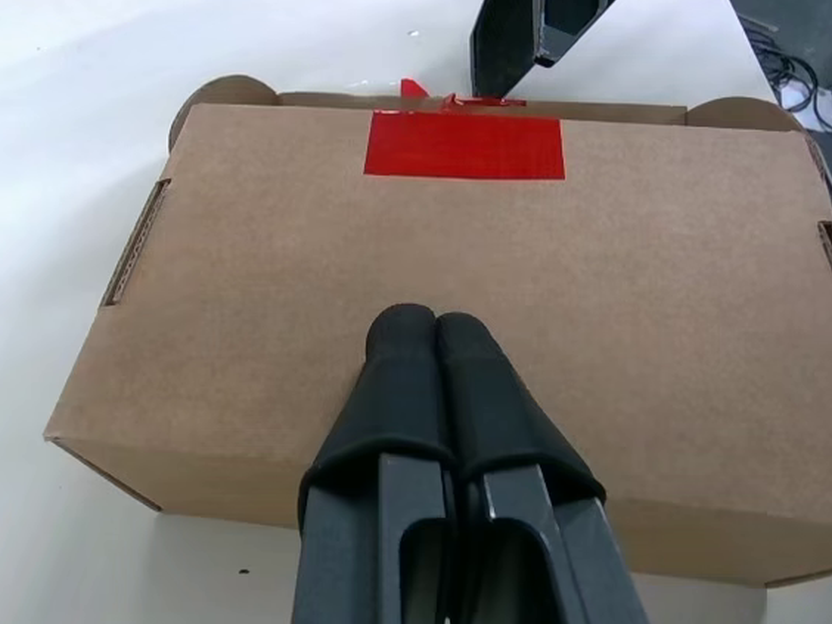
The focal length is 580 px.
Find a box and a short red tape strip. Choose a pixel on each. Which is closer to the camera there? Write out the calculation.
Box: pixel (666, 286), depth ≈ 11.2 cm
Short red tape strip: pixel (483, 146), depth ≈ 13.5 cm
Comparison: 11.2 < 13.5
Closer to the camera: box
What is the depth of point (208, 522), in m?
0.151
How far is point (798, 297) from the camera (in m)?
0.109
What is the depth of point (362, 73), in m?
0.250
